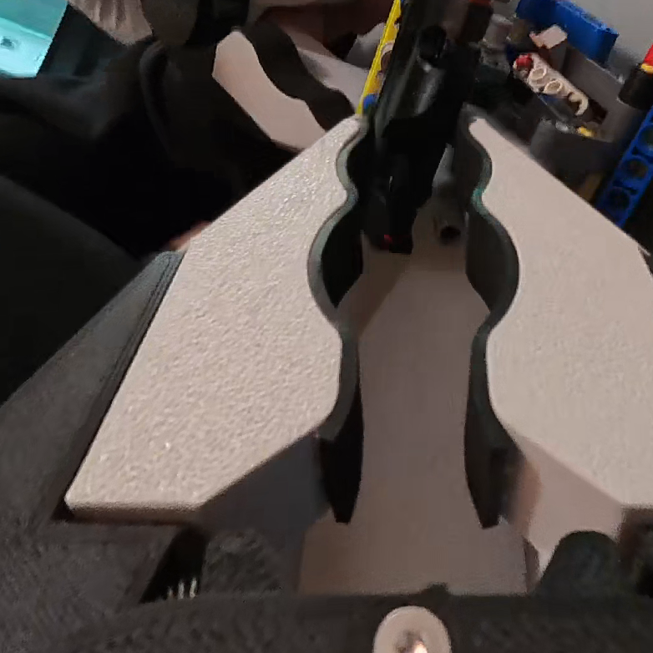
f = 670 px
Between pixel (514, 426) and the blue beam at (649, 149), which is nearer the lens? Pixel (514, 426).
What distance separates the chassis at (592, 100) from the blue beam at (649, 149) in inches? I get 0.8 inches.
Is pixel (531, 97) at a shallower depth than pixel (18, 261)? yes
Is it more than 9.6 inches from the camera to the chassis at (592, 100)? no
Checking: how far is pixel (379, 232) from my camera right now in inches? Depth: 5.9 inches.
